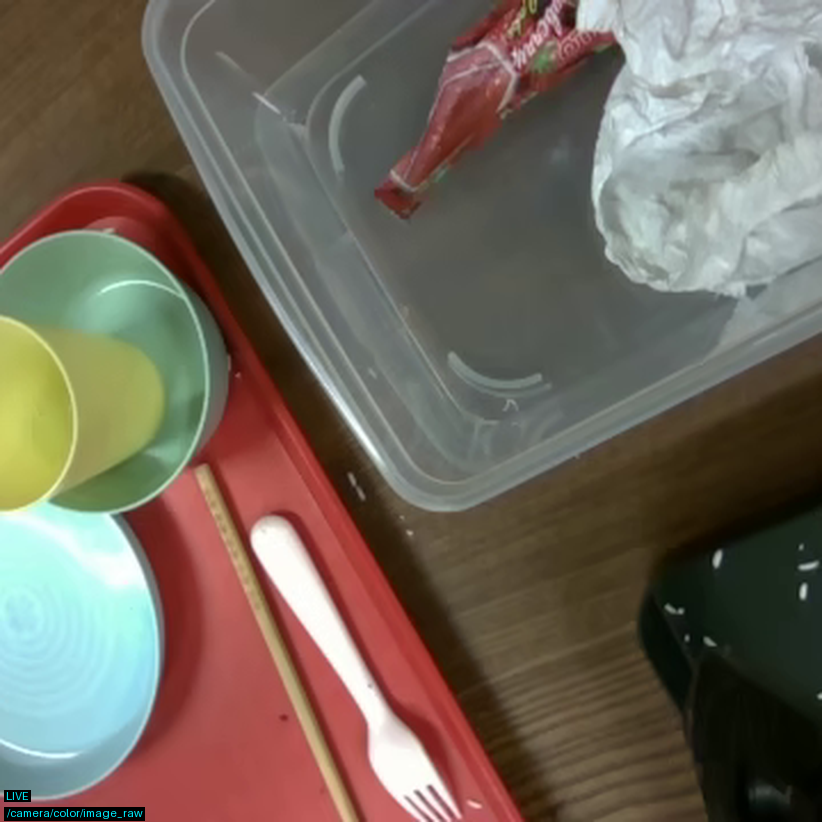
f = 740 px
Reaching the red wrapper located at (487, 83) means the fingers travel 5.8cm right, 6.7cm up and 23.5cm forward.
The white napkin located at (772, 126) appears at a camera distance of 25.1cm.
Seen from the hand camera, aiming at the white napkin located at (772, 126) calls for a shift up.
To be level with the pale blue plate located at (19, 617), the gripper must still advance 23.5cm.
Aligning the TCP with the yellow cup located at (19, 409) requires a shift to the left.
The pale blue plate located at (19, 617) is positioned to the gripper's left.
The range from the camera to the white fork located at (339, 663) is 33.1cm.
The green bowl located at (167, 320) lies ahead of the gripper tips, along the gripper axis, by 25.7cm.
